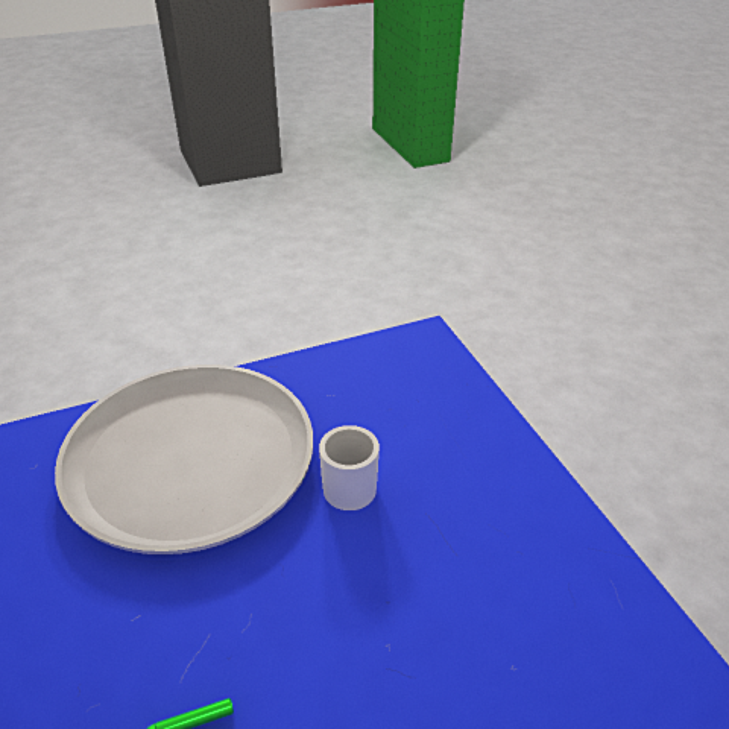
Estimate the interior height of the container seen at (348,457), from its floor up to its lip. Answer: about 0.03 meters
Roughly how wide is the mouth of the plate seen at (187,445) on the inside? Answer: about 0.15 meters
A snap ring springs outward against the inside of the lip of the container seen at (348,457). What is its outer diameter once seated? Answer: about 0.03 meters
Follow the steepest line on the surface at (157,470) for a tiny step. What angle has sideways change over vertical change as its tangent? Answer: about 90°
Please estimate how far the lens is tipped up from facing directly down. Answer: about 50°
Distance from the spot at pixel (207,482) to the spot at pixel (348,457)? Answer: about 0.09 meters
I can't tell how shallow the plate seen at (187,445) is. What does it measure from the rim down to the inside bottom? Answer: about 0.01 meters
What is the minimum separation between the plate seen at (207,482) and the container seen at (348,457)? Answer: about 0.01 meters
